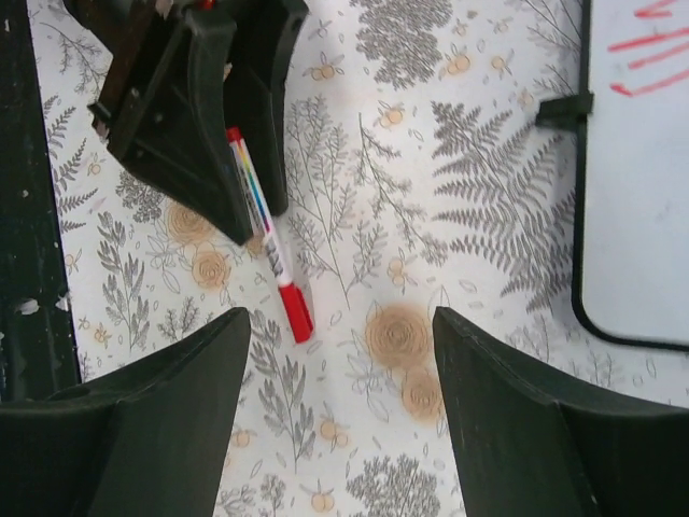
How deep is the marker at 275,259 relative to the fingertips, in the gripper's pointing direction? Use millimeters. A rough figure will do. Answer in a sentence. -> Measured along the approach axis, the fingertips are short of the marker at 275,259 by 95 mm.
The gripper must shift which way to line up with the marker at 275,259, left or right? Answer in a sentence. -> In this image, the marker at 275,259 sits on the gripper's left.
